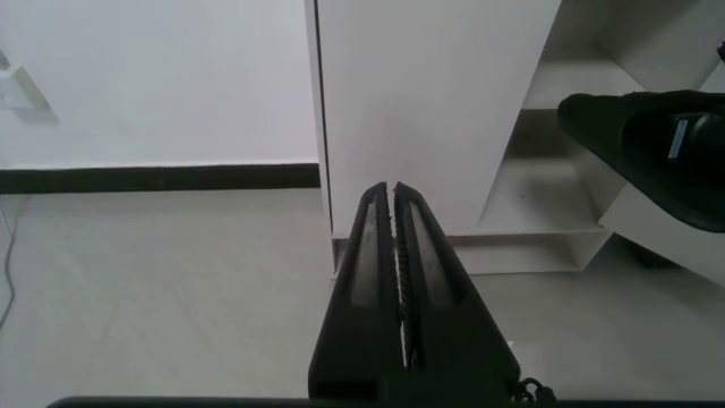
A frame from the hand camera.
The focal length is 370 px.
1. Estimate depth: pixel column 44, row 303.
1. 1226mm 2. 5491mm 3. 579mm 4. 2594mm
3. 579mm
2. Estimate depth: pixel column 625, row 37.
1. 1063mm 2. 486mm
2. 486mm
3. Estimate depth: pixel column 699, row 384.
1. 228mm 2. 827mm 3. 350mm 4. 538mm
4. 538mm
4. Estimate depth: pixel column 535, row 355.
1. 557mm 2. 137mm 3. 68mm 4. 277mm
1. 557mm
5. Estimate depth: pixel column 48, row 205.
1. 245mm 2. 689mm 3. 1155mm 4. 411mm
2. 689mm
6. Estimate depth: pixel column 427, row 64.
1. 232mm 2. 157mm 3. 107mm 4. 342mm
4. 342mm
